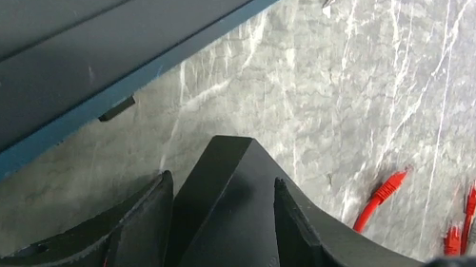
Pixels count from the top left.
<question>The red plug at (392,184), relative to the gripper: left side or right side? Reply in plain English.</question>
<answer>The lateral correction needed for the red plug at (392,184) is to the right.</answer>
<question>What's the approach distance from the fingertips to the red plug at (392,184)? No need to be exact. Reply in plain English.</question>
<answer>Along where the gripper points, the separation between its tips and the red plug at (392,184) is 7 cm.</answer>
